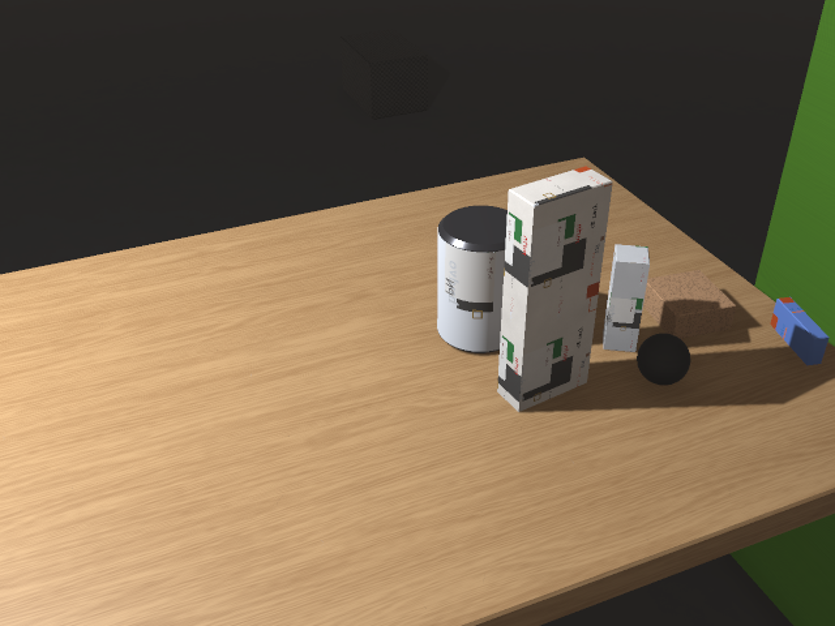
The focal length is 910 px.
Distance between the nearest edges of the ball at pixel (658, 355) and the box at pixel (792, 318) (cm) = 10.8
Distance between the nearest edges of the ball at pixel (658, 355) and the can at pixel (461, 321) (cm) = 10.5
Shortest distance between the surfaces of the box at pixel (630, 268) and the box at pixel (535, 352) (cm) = 4.2
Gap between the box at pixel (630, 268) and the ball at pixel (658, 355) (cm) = 1.8
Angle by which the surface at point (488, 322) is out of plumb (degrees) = 0
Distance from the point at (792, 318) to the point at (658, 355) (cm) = 14.6
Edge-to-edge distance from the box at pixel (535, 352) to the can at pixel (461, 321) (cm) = 4.2
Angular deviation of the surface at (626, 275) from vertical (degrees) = 0
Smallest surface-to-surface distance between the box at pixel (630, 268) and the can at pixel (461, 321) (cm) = 7.4
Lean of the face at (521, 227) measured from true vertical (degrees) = 0
